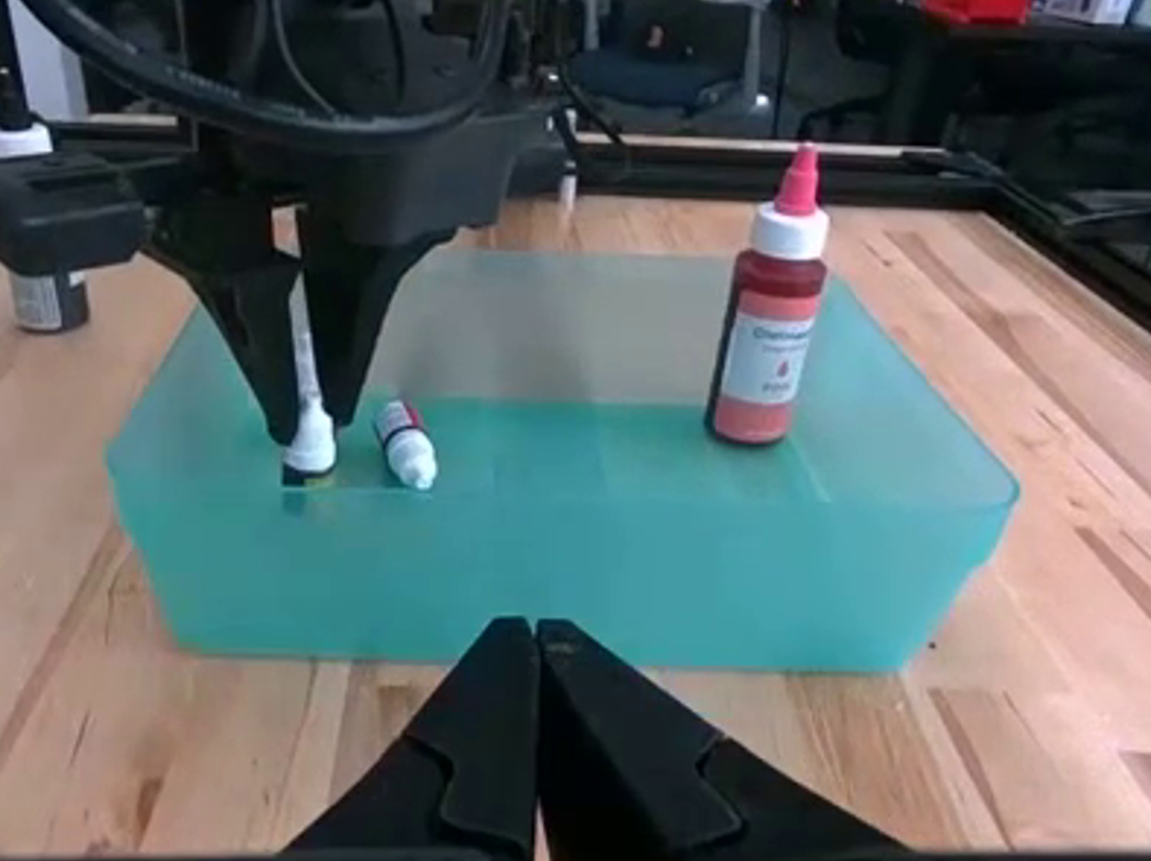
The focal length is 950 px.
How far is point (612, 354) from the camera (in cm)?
41.4
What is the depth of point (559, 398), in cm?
42.7
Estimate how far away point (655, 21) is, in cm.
301.0
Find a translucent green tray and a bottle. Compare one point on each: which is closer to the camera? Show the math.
Translucent green tray: at (775, 558), depth ≈ 26.0 cm
Bottle: at (769, 316), depth ≈ 36.7 cm
Depths: 26.0 < 36.7
Closer to the camera: translucent green tray
